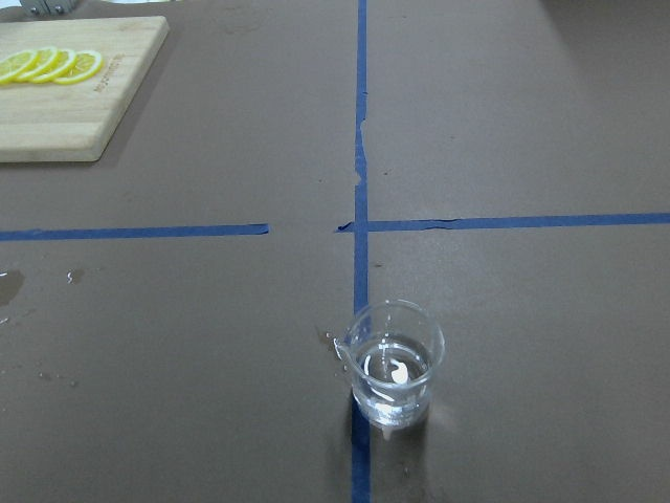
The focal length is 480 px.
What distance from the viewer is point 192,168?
1.389 feet

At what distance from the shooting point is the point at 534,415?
10.67 inches

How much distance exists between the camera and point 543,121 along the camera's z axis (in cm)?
43.0

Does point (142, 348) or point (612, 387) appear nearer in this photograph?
point (612, 387)

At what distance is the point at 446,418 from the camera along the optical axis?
0.273 m

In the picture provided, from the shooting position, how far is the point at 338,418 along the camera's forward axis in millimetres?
278

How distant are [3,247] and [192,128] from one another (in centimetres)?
18.7

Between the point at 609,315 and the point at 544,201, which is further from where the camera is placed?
the point at 544,201

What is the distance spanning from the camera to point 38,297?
0.348 meters

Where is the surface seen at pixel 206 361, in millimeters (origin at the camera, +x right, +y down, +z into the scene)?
(-82, 70, 306)

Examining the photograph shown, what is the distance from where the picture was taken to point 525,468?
25.4 centimetres

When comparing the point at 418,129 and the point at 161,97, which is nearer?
the point at 418,129

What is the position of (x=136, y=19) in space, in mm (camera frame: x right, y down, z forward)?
(-235, -271, 569)

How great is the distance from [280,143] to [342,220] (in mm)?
112

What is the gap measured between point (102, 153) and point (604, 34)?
522 mm

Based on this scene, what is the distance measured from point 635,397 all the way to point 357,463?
0.530 ft

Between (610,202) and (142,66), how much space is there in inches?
18.39

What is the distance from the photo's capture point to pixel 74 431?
0.931 feet

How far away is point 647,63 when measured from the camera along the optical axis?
1.552ft

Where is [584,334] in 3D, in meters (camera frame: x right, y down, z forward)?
(0.154, 0.053, 0.299)

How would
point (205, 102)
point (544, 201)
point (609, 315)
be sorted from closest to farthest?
point (609, 315)
point (544, 201)
point (205, 102)

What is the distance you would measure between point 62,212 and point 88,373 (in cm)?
16.0

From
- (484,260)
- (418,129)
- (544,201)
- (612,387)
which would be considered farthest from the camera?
(418,129)
